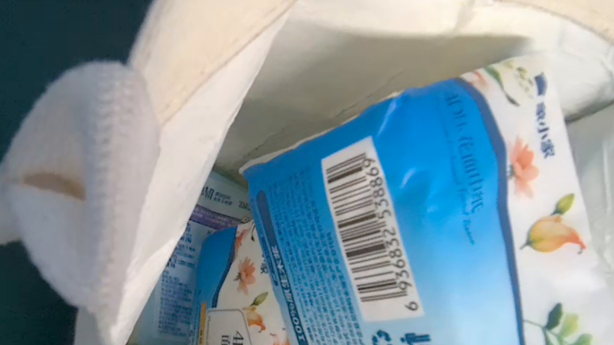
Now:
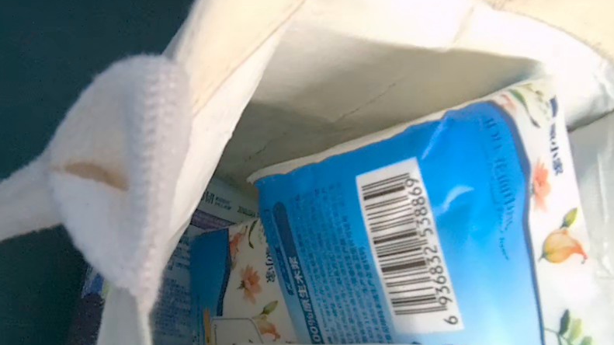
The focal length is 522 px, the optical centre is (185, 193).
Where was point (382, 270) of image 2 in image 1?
moved
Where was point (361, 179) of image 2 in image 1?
moved
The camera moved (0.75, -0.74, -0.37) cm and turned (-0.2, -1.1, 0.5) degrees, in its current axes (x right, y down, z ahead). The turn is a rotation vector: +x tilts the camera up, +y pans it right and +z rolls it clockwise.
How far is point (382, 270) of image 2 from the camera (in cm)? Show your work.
In image 1: it moved, so can't triangulate
Estimated depth: about 15.9 cm
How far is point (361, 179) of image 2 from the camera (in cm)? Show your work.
In image 1: it moved, so can't triangulate
Estimated depth: about 15.9 cm
